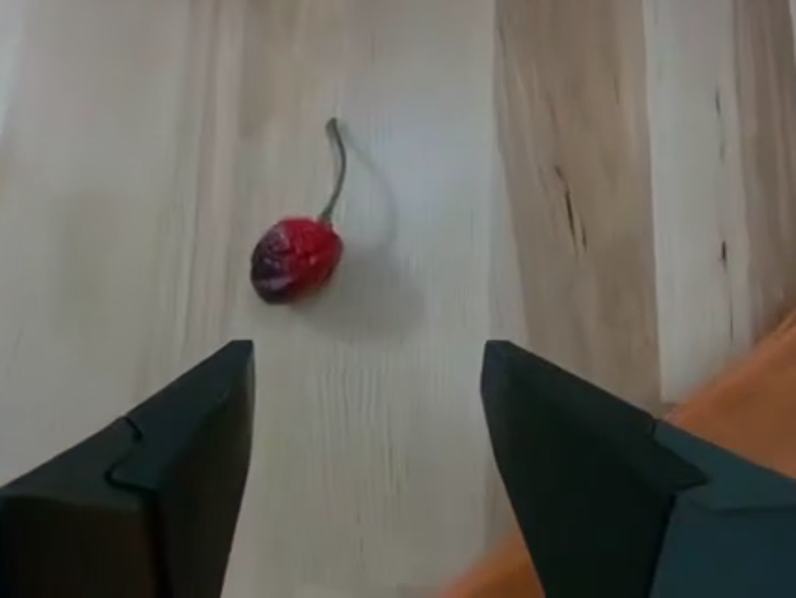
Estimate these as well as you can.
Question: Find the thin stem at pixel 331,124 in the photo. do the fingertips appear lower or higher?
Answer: lower

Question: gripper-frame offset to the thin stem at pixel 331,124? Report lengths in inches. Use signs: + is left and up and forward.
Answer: (+0.3, +1.4, +2.8)

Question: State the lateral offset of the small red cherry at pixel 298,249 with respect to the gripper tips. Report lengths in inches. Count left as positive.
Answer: +0.7

